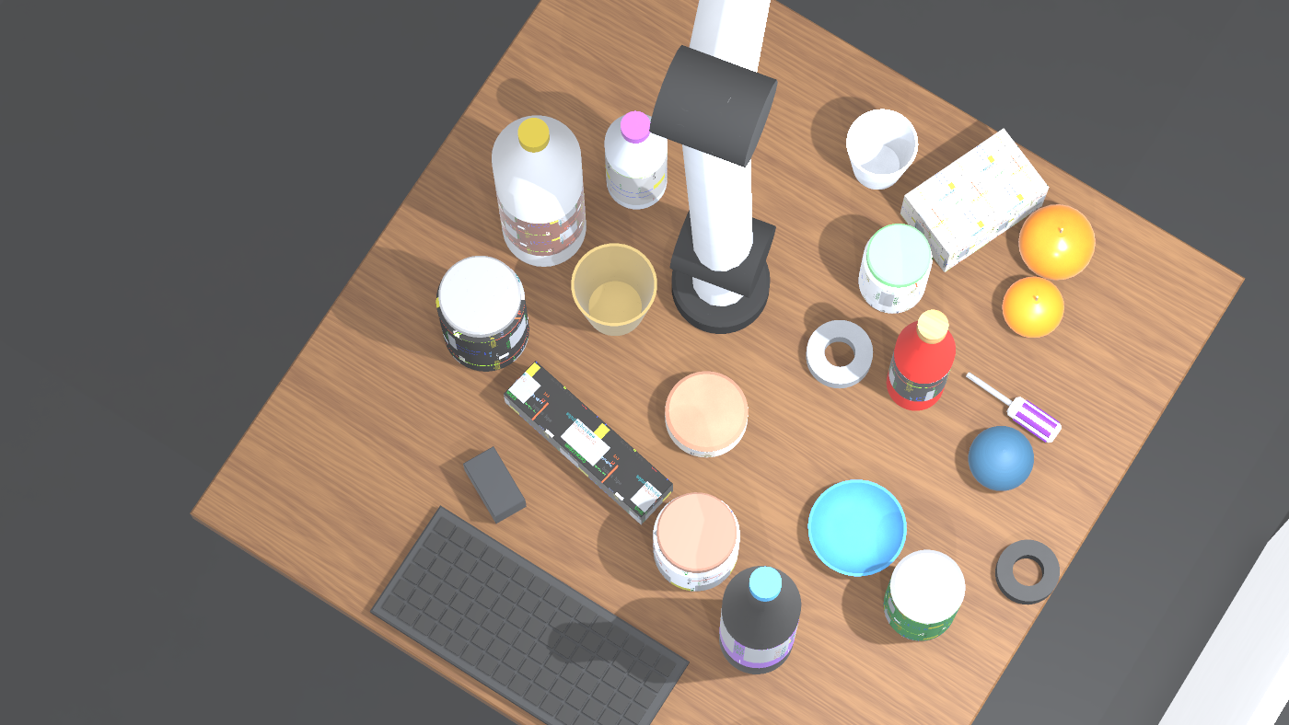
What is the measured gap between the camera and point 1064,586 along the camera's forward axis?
4302mm

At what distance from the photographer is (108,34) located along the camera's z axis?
177.03 inches

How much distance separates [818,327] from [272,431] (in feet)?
1.89

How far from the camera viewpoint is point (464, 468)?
3.41m

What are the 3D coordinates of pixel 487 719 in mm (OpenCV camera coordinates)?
(-201, 457, 4263)

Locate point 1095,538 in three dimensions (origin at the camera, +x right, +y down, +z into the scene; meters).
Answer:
(0.585, 0.229, 4.318)

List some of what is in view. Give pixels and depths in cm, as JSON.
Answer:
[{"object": "bottle", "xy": [759, 619], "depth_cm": 315.5}, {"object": "box", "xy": [588, 443], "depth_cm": 338.9}]

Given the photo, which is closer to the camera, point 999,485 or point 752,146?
point 752,146

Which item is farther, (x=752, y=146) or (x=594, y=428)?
(x=594, y=428)

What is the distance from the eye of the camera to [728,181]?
114.50 inches

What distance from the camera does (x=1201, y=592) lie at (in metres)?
4.30

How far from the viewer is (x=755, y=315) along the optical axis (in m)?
3.44

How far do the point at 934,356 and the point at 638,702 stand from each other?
459 millimetres

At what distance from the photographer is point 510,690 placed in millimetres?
3350

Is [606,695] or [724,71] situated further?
[606,695]

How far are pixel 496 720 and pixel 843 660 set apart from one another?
0.99 meters

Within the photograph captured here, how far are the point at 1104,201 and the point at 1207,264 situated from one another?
4.96 inches

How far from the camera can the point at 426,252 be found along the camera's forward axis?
348.0 centimetres
